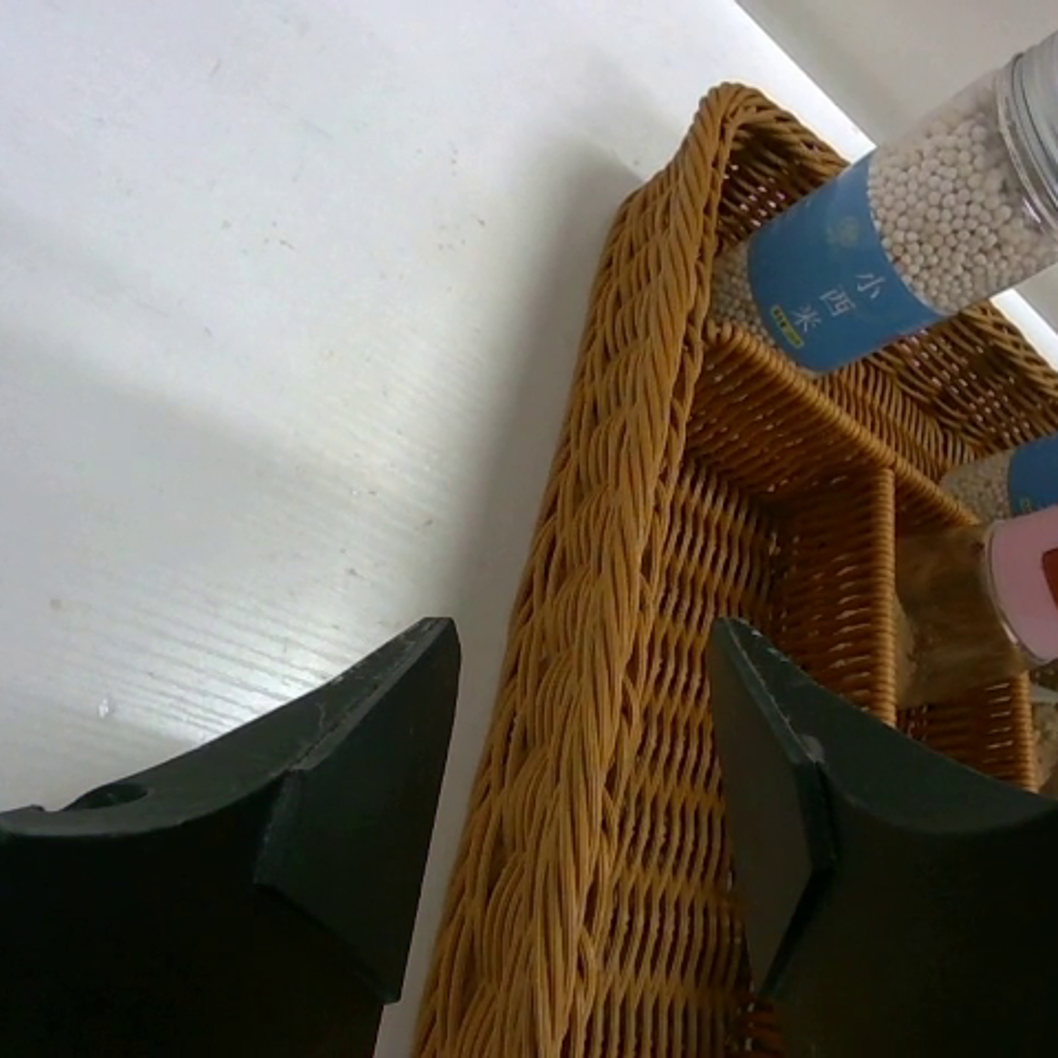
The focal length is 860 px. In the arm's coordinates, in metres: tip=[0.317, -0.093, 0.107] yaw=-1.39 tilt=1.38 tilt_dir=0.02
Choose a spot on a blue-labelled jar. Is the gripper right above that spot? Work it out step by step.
Blue-labelled jar: at (1023, 175)
Going straight down, the gripper lands at: (351, 730)
Gap right in the picture ≈ 0.106 m
Gap up in the picture ≈ 0.138 m
Picture right, in the arm's axes = (cos(yaw), sin(yaw)) = (cos(-1.39), sin(-1.39)) = (0.180, -0.984)
Picture up, in the arm's axes = (-sin(yaw), cos(yaw)) = (0.984, 0.180)
Move = gap right × picture right + gap up × picture up = 0.106 × (0.180, -0.984) + 0.138 × (0.984, 0.180) = (0.155, -0.079) m
Goal = tip + move = (0.317, -0.093) + (0.155, -0.079) = (0.472, -0.172) m
Distance to move = √(0.155² + (-0.079)²) = 0.174 m
Lined up (within 0.02 m)? 0.174 ≥ 0.02, so no
